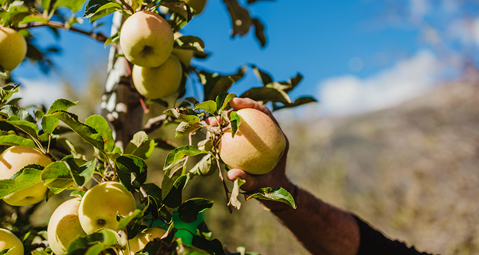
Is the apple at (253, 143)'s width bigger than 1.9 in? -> yes
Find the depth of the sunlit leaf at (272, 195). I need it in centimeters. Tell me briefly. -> Seen from the camera, the sunlit leaf at (272, 195) lies at a depth of 41.0 cm.
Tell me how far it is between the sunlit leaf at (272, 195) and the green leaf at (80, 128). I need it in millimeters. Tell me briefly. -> Between the sunlit leaf at (272, 195) and the green leaf at (80, 128), the distance is 235 mm.
